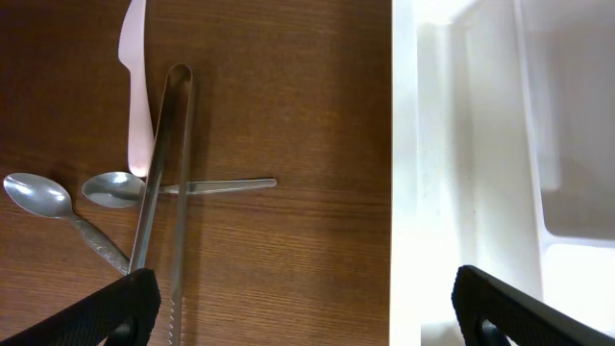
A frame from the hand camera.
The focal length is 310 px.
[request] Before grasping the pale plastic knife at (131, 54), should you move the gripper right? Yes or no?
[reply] No
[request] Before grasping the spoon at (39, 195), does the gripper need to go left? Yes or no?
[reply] Yes
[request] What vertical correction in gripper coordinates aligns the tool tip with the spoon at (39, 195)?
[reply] Down 4.0 cm
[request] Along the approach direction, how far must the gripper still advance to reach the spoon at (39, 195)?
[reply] Approx. 12.2 cm
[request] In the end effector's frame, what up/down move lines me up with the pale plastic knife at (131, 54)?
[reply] Up 4.7 cm
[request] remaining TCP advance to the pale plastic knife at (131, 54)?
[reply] Approx. 21.6 cm
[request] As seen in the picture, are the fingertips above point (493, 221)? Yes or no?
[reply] No
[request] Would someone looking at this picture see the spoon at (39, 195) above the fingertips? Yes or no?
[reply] Yes
